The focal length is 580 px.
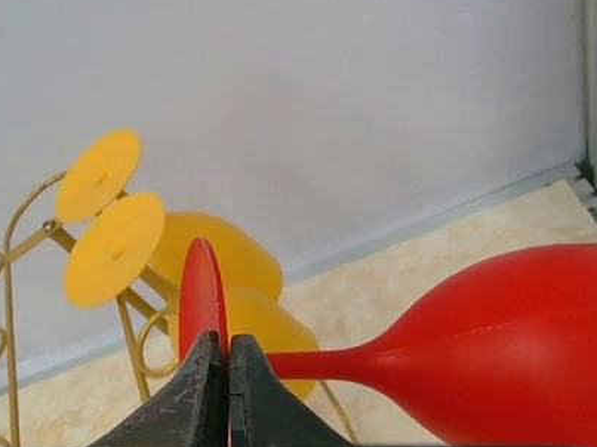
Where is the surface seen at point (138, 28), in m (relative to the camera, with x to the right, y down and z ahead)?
(-0.140, -0.169, 0.507)

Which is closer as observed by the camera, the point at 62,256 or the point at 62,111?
the point at 62,111

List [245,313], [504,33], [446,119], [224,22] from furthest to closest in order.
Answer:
[446,119] → [504,33] → [224,22] → [245,313]

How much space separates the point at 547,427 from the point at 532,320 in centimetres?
3.0

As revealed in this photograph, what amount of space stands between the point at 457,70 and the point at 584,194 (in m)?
0.20

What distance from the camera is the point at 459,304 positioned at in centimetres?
17.4

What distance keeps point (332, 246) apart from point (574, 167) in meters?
0.28

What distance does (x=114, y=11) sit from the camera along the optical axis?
1.616 ft

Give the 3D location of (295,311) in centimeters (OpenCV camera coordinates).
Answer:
(-0.4, 10.4, 68.2)

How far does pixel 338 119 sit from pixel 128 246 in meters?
0.34

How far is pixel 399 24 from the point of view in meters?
0.55

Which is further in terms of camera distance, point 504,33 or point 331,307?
point 331,307

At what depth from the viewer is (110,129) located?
0.57 metres

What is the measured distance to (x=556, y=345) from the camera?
16.2 cm

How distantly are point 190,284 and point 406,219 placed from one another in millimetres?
557

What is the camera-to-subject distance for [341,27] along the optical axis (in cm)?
54.1

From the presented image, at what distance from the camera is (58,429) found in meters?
0.69

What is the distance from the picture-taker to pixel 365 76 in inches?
22.78

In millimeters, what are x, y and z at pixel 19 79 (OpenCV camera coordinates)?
(-254, -132, 516)

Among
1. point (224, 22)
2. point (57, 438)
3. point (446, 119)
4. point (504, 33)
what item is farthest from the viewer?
point (57, 438)

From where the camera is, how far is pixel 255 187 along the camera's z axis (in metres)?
0.65

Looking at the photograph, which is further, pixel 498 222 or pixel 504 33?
pixel 498 222

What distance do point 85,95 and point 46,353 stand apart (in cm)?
41.8
